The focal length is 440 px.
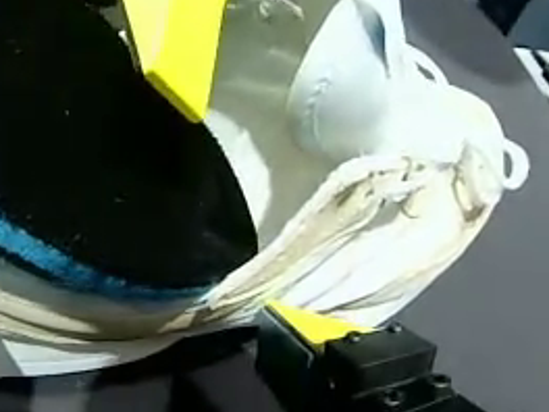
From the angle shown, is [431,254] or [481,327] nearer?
[431,254]

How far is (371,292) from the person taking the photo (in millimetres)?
163

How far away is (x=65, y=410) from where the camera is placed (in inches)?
5.93

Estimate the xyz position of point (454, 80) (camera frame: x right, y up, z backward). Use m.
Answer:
(0.152, 0.092, -0.328)

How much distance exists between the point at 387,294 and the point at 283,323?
8.2 centimetres

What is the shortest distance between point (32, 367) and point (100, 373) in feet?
0.094

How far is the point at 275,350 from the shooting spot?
0.112 meters

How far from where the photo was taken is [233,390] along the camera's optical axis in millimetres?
178

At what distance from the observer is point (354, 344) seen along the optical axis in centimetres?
8.8

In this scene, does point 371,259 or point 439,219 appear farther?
point 439,219

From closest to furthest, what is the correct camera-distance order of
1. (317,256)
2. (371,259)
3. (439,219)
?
(317,256)
(371,259)
(439,219)

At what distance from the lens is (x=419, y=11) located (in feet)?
1.203

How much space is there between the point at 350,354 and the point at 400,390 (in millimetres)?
13

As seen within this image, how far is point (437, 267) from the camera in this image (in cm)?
19.0

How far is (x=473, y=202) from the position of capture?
18.7 cm

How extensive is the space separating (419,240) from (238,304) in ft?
0.279

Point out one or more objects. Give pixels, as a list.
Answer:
- shoe (364,69)

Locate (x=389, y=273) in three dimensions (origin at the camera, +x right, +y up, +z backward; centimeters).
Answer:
(4.6, -2.6, -16.6)
